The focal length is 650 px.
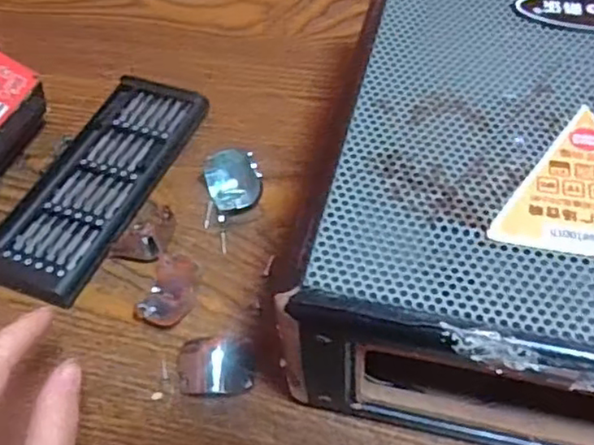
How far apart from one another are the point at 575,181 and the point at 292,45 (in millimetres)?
255

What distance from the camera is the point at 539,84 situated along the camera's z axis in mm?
282

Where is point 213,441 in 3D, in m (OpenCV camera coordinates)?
(-0.038, 0.099, 0.295)

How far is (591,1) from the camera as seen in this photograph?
0.311 meters

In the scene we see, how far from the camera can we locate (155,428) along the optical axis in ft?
0.981

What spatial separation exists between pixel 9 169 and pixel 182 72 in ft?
0.417

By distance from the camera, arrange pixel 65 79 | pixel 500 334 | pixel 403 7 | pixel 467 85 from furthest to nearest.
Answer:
pixel 65 79 > pixel 403 7 > pixel 467 85 > pixel 500 334

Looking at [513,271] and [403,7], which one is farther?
[403,7]

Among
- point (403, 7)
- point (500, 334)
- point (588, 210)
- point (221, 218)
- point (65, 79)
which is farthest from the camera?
point (65, 79)

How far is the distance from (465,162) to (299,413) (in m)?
0.136

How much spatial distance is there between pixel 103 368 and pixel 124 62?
22.8cm

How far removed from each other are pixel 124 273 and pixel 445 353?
0.194 meters

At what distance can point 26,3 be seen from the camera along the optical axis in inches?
19.43

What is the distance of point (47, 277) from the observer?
0.332 m

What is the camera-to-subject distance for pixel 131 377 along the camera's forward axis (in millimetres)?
314

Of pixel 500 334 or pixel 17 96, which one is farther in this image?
pixel 17 96

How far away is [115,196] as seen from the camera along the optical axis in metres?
0.364

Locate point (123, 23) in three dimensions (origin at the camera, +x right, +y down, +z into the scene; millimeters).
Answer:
(-126, -145, 475)

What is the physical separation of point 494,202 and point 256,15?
0.953 feet

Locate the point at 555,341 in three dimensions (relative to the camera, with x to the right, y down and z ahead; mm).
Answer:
(85, 39, 212)

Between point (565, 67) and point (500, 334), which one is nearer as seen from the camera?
point (500, 334)

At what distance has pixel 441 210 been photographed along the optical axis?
0.803 feet

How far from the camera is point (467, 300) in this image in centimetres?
22.2
